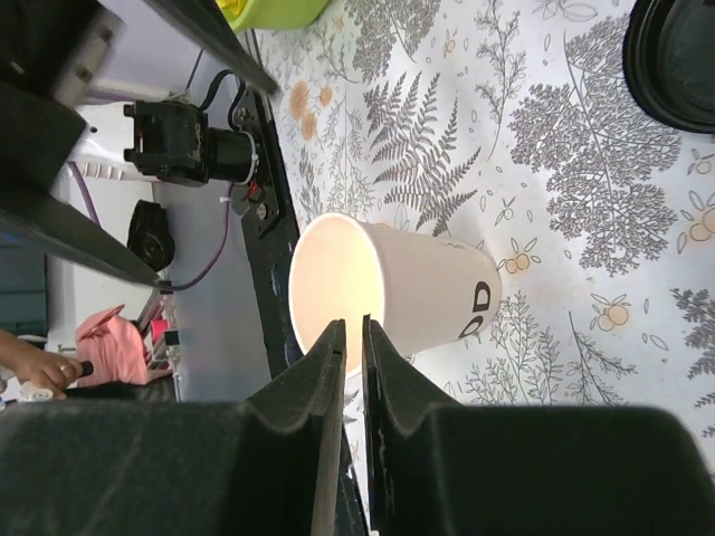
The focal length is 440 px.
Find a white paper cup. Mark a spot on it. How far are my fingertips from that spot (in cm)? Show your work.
Where the fingertips would meet: pixel (353, 329), depth ≈ 14.9 cm
White paper cup: pixel (430, 289), depth ≈ 22.6 cm
Ahead = object depth - fingertip depth = 22.6 - 14.9 = 7.7 cm
Right of the fingertips ≈ 3.9 cm
Down from the fingertips ≈ -1.0 cm
Straight-line distance = sqrt(ahead^2 + right^2 + down^2) = sqrt(7.7^2 + 3.9^2 + (-1.0)^2) = 8.7 cm
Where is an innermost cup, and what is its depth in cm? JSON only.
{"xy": [336, 284], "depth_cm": 27.2}
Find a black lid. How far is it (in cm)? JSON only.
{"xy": [668, 47], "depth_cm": 19.5}
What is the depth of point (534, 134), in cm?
25.8
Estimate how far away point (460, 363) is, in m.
0.304
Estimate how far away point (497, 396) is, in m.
0.280
